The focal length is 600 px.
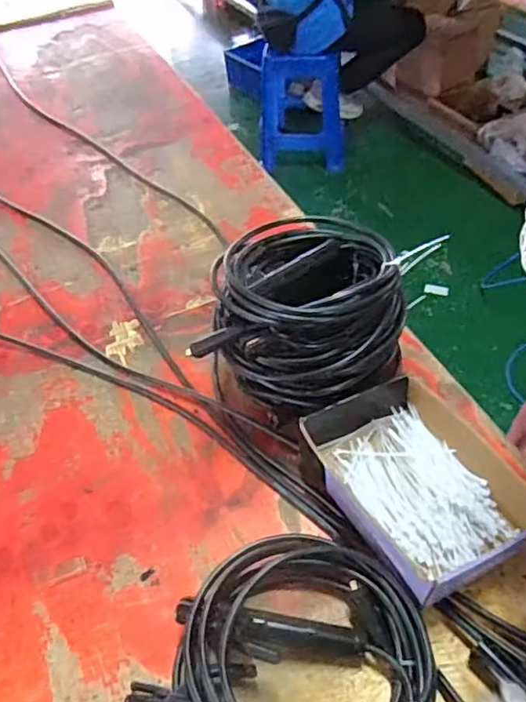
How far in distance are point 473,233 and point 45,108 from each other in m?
1.41

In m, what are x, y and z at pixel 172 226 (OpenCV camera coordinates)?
(-0.171, -0.233, 1.165)

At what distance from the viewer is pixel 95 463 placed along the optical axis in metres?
0.80

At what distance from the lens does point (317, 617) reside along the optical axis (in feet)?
2.08

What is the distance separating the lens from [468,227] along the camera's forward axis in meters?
2.13

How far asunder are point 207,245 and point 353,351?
1.578 ft

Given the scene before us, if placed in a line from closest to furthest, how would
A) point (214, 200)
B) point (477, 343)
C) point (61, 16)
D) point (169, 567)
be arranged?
point (169, 567) < point (214, 200) < point (477, 343) < point (61, 16)

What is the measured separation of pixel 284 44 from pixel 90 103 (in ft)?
3.92

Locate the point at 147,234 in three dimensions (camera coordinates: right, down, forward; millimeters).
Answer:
(-216, -217, 1158)

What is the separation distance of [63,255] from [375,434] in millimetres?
690

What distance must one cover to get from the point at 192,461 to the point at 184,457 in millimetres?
13

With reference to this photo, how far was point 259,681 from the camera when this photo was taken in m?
0.59

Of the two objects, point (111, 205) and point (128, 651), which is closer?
point (128, 651)

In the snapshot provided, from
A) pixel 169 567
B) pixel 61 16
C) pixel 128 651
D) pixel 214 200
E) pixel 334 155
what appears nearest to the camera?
pixel 128 651

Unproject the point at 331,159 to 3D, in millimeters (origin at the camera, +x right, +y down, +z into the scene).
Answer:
(291, -792, 2568)

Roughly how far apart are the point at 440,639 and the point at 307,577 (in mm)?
152

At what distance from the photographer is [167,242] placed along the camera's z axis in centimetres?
113.4

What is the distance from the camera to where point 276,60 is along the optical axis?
2540mm

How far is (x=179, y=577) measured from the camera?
678 mm

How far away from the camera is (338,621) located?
2.041ft

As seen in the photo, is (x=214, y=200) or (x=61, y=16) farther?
(x=61, y=16)

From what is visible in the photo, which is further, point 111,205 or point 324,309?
point 111,205

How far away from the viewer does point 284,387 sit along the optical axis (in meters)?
0.73
